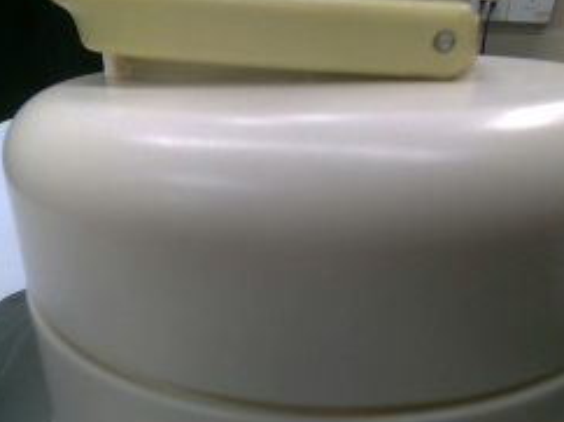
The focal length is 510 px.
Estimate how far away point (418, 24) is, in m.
0.052
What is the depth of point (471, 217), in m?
0.044
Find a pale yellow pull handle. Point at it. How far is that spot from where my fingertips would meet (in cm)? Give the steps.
Where the fingertips would meet: at (295, 299), depth: about 11.2 cm
Pale yellow pull handle: at (313, 31), depth: about 5.3 cm
Ahead = object depth - fingertip depth = 5.3 - 11.2 = -5.9 cm
Right of the fingertips: about -0.3 cm
Down from the fingertips: about -3.1 cm
Distance = sqrt(ahead^2 + right^2 + down^2) = sqrt((-5.9)^2 + (-0.3)^2 + (-3.1)^2) = 6.7 cm
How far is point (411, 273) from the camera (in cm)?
4.5
